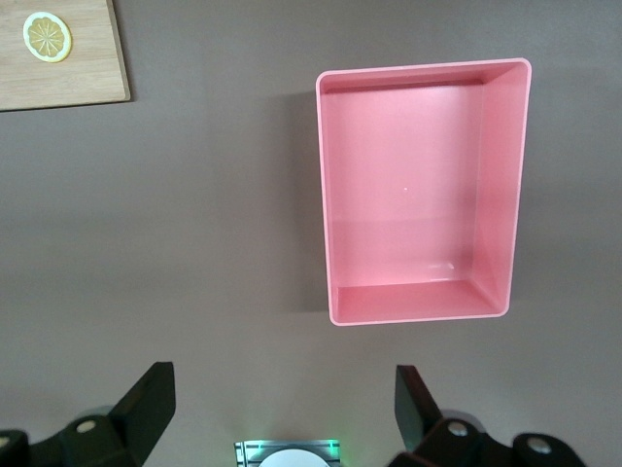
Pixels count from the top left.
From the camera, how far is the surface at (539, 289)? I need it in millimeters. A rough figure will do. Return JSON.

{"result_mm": 603}

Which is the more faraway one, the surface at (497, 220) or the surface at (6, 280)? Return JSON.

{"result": "surface at (6, 280)"}

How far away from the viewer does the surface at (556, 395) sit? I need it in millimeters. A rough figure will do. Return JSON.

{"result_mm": 663}

